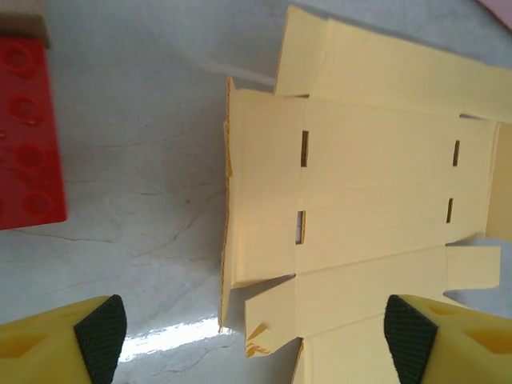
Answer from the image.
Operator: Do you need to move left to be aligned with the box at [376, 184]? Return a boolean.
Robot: false
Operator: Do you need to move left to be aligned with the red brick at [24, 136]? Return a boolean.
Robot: true
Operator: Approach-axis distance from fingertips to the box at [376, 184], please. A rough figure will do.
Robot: 5in
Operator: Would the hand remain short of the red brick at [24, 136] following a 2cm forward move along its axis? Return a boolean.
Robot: true
